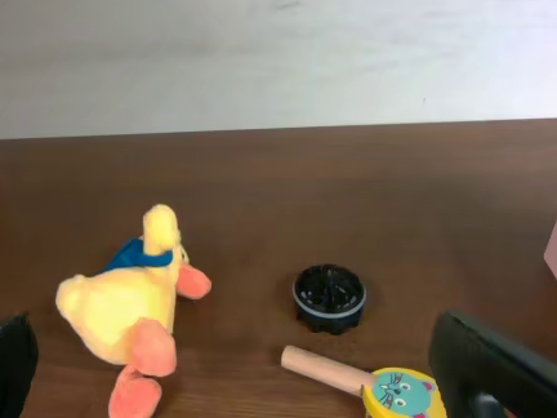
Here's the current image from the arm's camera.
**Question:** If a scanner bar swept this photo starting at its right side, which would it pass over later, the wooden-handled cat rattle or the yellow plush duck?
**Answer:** The yellow plush duck

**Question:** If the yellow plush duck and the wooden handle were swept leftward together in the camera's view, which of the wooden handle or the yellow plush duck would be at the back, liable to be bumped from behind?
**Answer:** The wooden handle

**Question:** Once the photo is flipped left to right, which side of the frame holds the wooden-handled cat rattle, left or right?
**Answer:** Left

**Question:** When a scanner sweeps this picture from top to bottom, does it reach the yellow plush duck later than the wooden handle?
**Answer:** No

